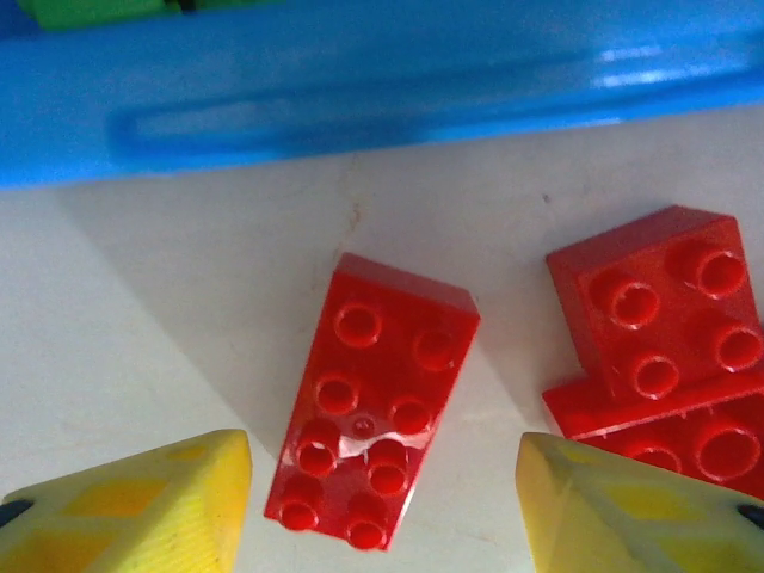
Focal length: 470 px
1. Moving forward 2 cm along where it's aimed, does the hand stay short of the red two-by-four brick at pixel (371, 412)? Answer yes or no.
No.
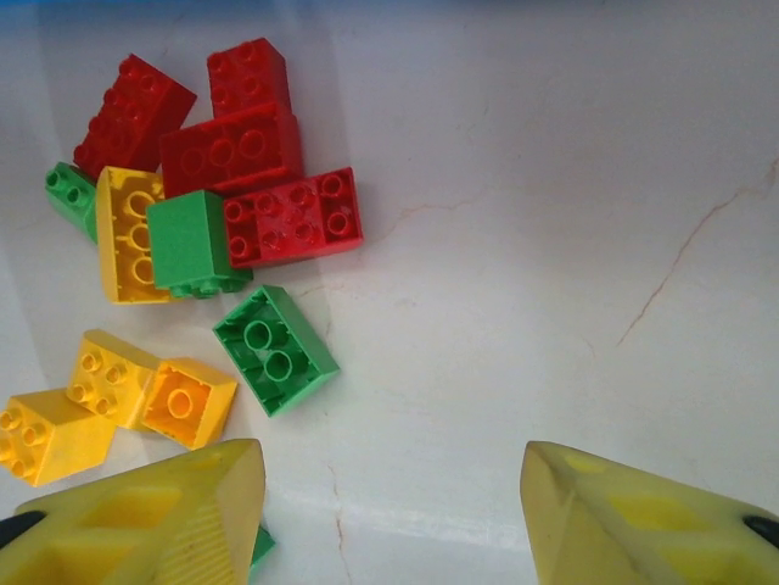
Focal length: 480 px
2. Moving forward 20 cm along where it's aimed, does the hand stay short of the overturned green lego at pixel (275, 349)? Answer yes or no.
No.
